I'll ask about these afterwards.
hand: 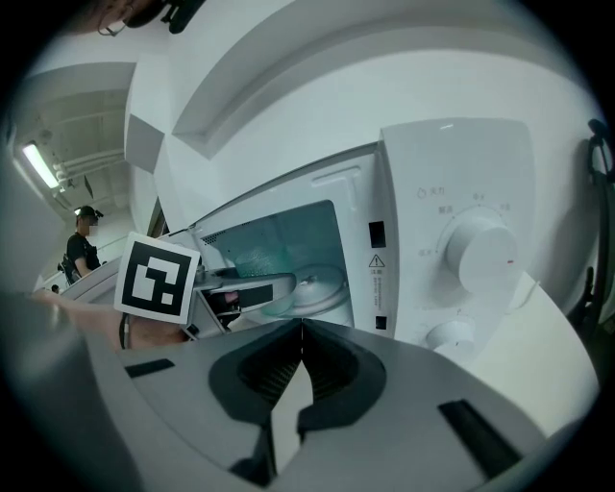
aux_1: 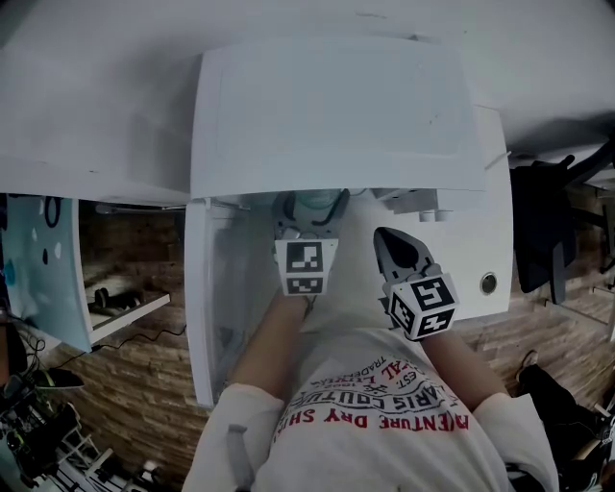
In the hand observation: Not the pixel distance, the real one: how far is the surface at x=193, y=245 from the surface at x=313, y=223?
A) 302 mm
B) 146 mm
A)
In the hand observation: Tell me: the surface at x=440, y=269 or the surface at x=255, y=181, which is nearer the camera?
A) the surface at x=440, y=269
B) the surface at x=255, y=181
A)
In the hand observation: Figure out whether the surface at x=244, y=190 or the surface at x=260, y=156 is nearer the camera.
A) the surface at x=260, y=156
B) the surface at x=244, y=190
A)
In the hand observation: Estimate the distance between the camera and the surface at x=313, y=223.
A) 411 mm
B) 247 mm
A)
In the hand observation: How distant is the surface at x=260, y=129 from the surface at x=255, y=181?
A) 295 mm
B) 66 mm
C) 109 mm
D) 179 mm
D)
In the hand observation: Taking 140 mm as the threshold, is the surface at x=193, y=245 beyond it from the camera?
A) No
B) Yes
B)
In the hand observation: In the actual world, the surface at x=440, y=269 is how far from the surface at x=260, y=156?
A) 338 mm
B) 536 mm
B)
